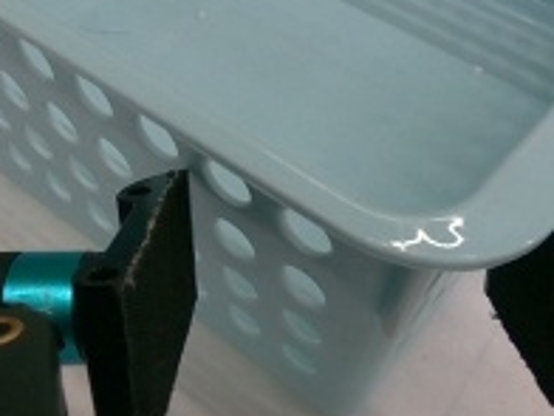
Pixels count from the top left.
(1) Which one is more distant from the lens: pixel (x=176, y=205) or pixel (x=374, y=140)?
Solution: pixel (x=374, y=140)
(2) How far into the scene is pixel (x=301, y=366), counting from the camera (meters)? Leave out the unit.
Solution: 0.121
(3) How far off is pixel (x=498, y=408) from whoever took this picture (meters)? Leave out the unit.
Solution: 0.142
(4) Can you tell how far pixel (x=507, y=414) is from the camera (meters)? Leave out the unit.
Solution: 0.141
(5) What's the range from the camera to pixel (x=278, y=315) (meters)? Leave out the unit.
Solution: 0.109
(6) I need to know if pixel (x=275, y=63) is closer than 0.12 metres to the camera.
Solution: Nope
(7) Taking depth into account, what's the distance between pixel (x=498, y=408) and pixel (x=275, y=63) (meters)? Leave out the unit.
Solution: 0.136
